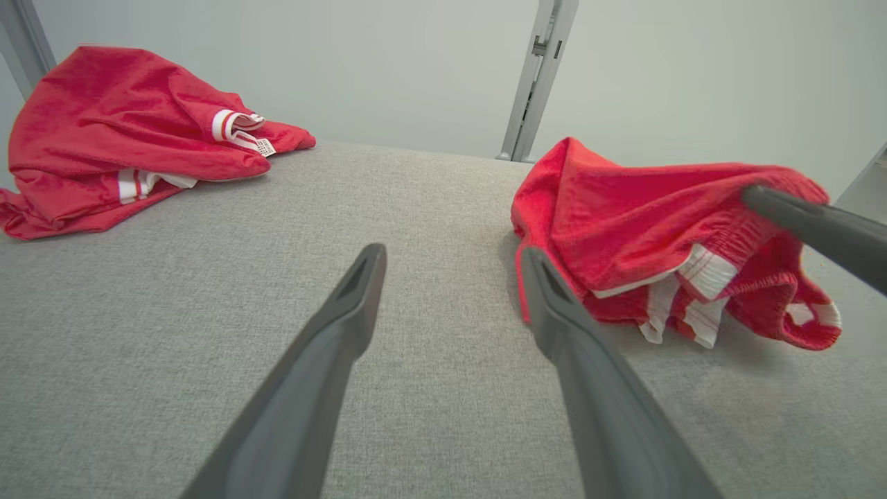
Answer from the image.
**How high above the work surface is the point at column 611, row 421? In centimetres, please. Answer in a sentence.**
Its height is 13.6 centimetres.

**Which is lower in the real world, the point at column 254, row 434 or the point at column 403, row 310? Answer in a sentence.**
It's the point at column 403, row 310.

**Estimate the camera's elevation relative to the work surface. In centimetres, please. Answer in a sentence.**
The camera is at 19.4 centimetres.

